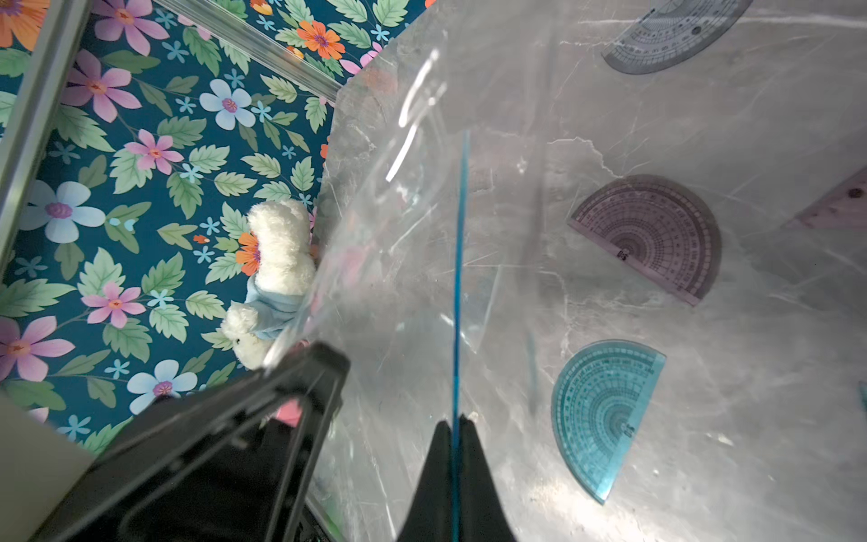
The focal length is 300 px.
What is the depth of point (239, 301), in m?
0.617
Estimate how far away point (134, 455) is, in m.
0.090
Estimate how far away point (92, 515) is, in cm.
7.9
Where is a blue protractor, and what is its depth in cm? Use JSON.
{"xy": [606, 382], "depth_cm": 20.5}
